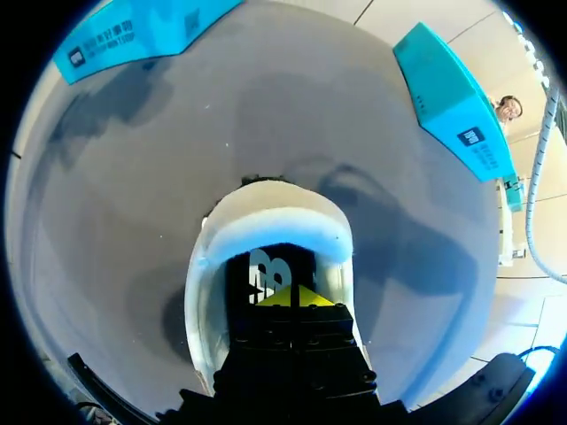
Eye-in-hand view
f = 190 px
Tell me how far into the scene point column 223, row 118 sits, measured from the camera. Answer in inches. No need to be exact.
6

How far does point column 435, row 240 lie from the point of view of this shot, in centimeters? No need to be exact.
23

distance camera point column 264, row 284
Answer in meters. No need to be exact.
0.12

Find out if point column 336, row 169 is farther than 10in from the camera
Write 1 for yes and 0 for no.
0

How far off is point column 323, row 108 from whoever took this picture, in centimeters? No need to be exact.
19

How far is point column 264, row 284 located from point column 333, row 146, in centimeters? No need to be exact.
16

